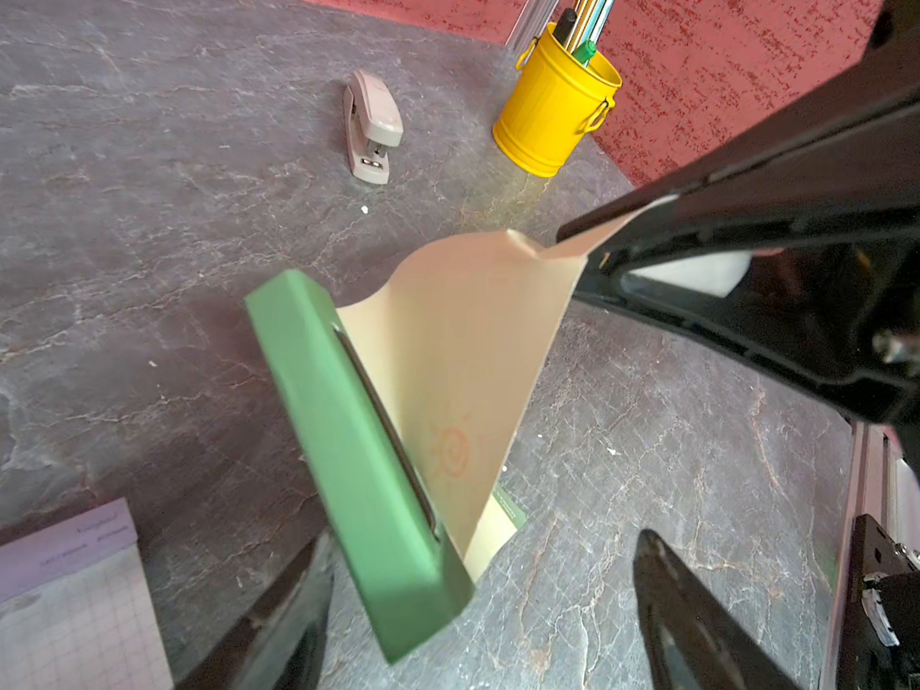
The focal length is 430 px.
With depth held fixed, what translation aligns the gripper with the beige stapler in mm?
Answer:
83mm left, 66mm up.
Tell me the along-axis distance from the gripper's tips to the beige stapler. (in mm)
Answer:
285mm.
